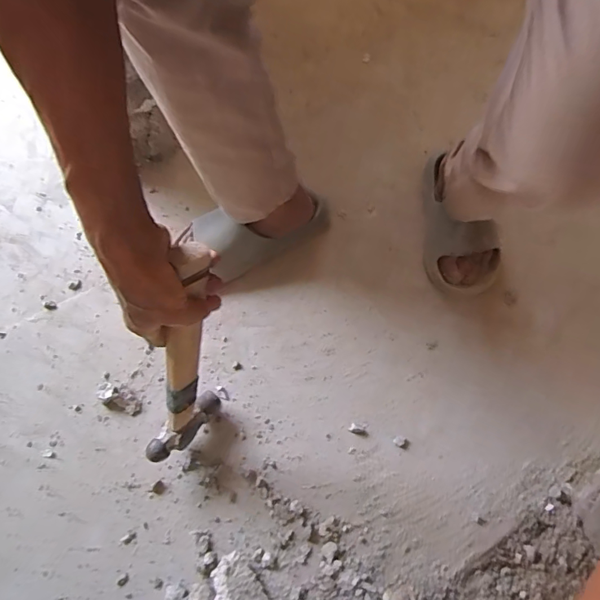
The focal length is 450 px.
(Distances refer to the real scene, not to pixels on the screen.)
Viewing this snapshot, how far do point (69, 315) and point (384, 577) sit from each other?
0.558m

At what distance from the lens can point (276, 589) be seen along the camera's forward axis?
52.0cm

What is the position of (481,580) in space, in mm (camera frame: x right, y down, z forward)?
(215, 333, 535)

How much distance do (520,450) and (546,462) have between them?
0.107ft

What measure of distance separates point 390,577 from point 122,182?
20.23 inches

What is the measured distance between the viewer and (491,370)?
2.135 feet

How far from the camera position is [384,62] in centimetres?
97.7

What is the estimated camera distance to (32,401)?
0.616 m

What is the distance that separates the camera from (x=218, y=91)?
46.4 cm

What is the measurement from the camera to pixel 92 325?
66.8 centimetres

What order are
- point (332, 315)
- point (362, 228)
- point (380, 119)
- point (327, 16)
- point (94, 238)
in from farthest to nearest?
point (327, 16)
point (380, 119)
point (362, 228)
point (332, 315)
point (94, 238)

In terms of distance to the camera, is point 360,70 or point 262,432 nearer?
point 262,432

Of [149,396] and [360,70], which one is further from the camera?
[360,70]

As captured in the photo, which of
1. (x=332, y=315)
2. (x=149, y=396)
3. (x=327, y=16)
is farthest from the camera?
(x=327, y=16)

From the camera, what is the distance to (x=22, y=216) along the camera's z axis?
74.0cm

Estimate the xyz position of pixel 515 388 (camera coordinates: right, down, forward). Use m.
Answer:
(0.306, 0.126, 0.639)

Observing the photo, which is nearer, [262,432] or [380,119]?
[262,432]

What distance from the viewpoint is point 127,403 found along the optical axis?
613mm

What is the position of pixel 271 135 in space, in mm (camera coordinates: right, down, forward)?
(-35, -201, 549)

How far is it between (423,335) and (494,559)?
0.972 feet

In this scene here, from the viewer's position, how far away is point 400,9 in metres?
1.045

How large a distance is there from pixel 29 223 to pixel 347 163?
1.801 ft

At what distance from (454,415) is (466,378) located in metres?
0.058
